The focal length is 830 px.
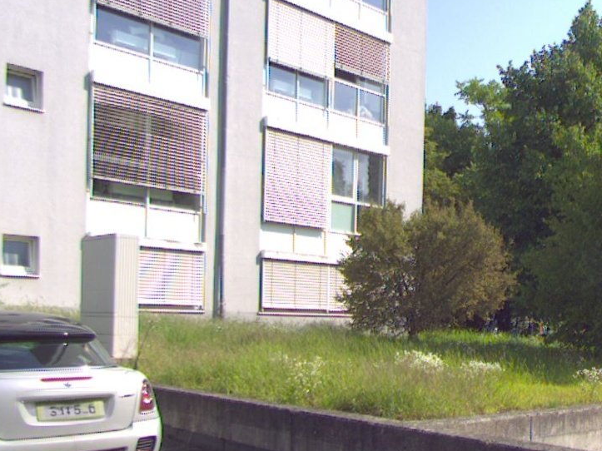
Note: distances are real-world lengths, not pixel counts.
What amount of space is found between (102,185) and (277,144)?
14.0ft

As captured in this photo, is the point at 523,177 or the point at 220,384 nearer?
the point at 220,384

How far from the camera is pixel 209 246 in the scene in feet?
64.0

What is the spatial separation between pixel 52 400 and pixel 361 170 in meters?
20.9

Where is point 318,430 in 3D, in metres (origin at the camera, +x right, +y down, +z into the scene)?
(0.14, 1.61, 6.69)

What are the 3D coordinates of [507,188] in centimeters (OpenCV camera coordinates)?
(794, -144, 3130)

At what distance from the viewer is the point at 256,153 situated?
2055 centimetres

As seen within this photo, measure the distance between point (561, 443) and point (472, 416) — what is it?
45.7 inches

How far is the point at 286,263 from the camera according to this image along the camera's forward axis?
68.5ft

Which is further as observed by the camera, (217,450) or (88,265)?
(88,265)

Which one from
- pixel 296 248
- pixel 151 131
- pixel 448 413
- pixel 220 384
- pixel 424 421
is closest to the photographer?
pixel 424 421

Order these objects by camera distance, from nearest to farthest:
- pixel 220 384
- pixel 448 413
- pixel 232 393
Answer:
pixel 448 413, pixel 232 393, pixel 220 384

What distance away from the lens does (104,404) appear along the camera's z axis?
6510 millimetres

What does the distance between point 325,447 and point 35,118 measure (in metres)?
12.2

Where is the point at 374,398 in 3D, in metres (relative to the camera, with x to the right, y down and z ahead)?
(0.62, 1.41, 6.96)

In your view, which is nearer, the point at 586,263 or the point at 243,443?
the point at 243,443

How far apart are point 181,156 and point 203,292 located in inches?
120

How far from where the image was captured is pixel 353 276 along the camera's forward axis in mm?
18025

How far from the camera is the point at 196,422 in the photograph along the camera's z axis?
8324mm

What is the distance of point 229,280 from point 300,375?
1187 cm

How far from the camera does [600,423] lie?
7.25m

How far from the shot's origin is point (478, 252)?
17318 mm

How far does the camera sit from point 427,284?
18.0m
